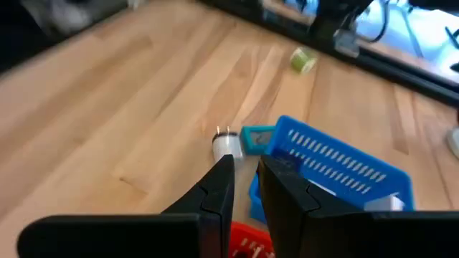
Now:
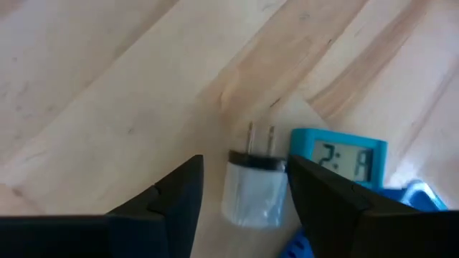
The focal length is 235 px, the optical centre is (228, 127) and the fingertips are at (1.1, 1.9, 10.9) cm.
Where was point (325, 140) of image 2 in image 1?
[255, 131]
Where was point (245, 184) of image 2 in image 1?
[219, 143]
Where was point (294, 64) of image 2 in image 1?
[231, 107]
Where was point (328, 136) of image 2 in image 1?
[255, 129]
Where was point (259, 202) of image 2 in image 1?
[227, 149]
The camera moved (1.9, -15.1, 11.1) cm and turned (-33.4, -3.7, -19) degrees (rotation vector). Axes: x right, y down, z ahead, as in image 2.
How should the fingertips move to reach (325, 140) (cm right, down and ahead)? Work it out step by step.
In image 1: (255, 131)
Lens distortion: small
With the camera's turn undone = (255, 131) rotated by (33.4, 3.7, 19) degrees = (299, -6)
Shift in y = -6 - 140 = -146 px
Pixels from centre = -6 - 127 = -133 px
Depth = (focal length * move down - pixels from centre * move ahead) / shift = (235 * (-15.1) - (-133) * 11.1) / (-146) = (-3548.5 - (-1476.3)) / (-146) = -2072.2 / (-146) = 14.2 cm
Right of the camera = (x - centre x) * depth / focal length = (325 - 228) * 14.2 / 235 = 5.9 cm
Down from the camera = (y - centre y) * depth / focal length = (140 - 127) * 14.2 / 235 = 0.8 cm
From the fingertips = (right, down, depth) - fingertips = (5.9, 0.8, 14.2) - (1.1, 1.9, 10.9) = (4.8, -1.1, 3.3) cm
Between the fingers? no
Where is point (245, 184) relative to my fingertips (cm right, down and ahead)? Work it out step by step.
In image 1: (219, 143)
Lens distortion: small
With the camera's turn undone = (219, 143) rotated by (33.4, 3.7, 19) degrees = (254, -5)
Shift in y = -5 - 184 = -189 px
Pixels from centre = -5 - 127 = -132 px
Depth = (focal length * move down - pixels from centre * move ahead) / shift = (235 * (-15.1) - (-132) * 11.1) / (-189) = (-3548.5 - (-1465.2)) / (-189) = -2083.3 / (-189) = 11.0 cm
Right of the camera = (x - centre x) * depth / focal length = (245 - 228) * 11.0 / 235 = 0.8 cm
Down from the camera = (y - centre y) * depth / focal length = (184 - 127) * 11.0 / 235 = 2.7 cm
From the fingertips = (right, down, depth) - fingertips = (0.8, 2.7, 11.0) - (1.1, 1.9, 10.9) = (-0.3, 0.8, 0.1) cm
Between the fingers? yes
